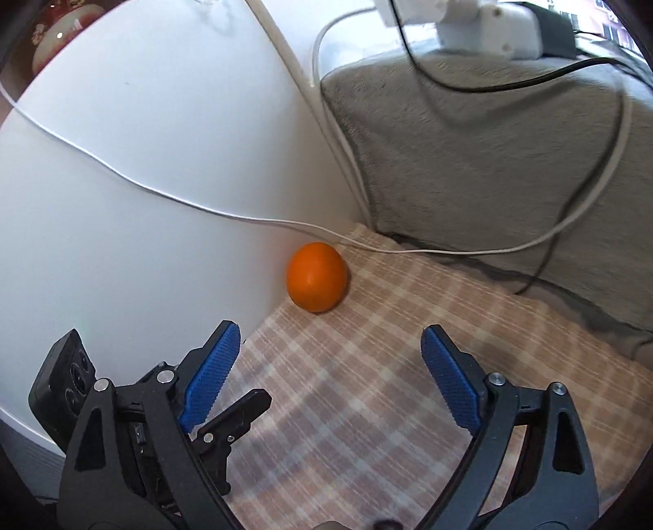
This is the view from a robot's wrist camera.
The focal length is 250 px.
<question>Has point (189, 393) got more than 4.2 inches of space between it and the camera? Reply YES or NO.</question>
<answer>NO.</answer>
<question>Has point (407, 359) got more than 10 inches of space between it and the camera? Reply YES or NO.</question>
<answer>NO.</answer>
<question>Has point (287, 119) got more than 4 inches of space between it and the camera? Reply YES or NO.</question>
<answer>YES.</answer>
